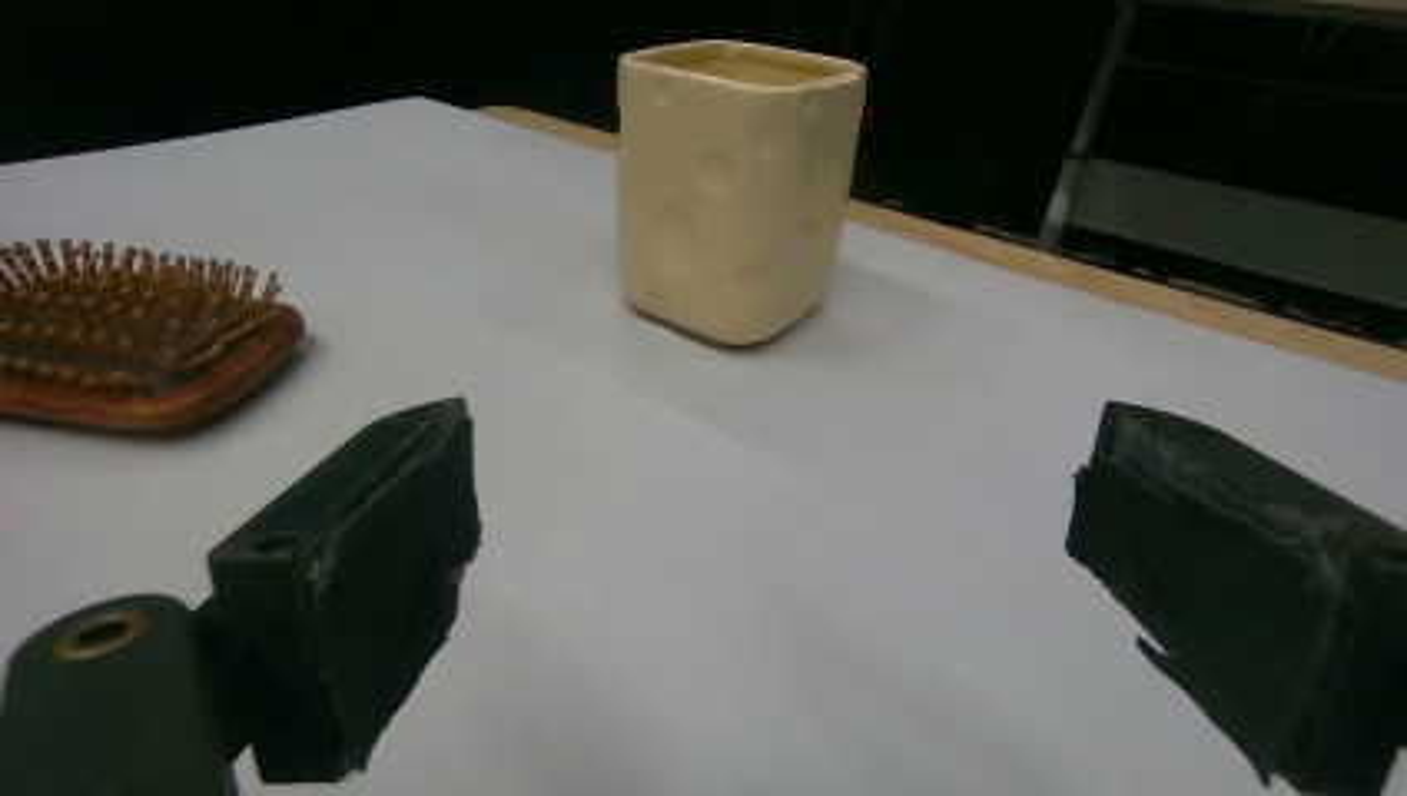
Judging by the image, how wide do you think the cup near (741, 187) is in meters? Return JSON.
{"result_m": 0.100}
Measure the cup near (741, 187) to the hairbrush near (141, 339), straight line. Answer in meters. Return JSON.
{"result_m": 0.218}
